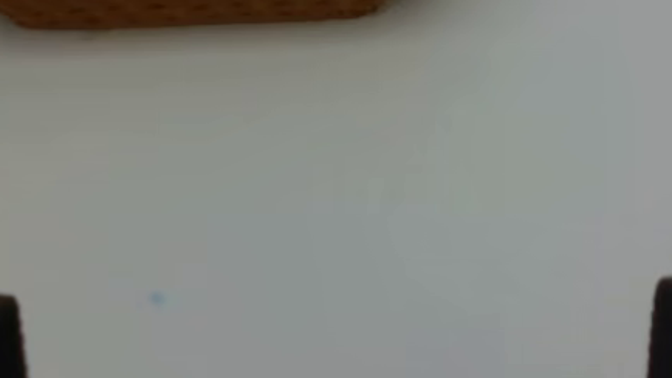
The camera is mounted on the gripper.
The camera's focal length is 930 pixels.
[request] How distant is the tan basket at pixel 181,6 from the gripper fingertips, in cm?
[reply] about 42.9 cm
